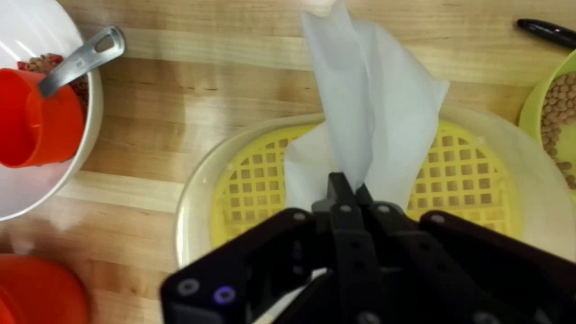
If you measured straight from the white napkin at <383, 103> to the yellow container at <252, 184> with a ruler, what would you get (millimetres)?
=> Around 130 mm.
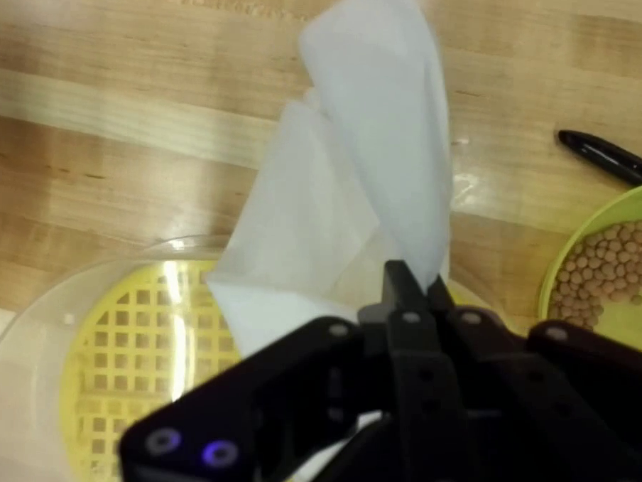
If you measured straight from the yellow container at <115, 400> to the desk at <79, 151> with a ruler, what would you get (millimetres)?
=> Around 134 mm.
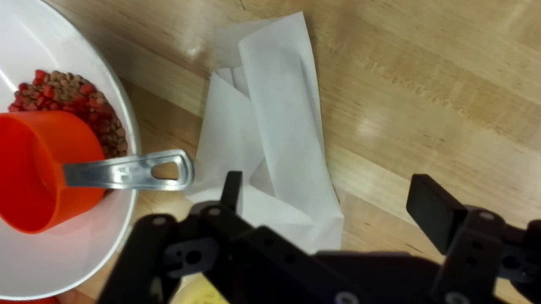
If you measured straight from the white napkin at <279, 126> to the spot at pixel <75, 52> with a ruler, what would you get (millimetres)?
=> Around 135 mm.
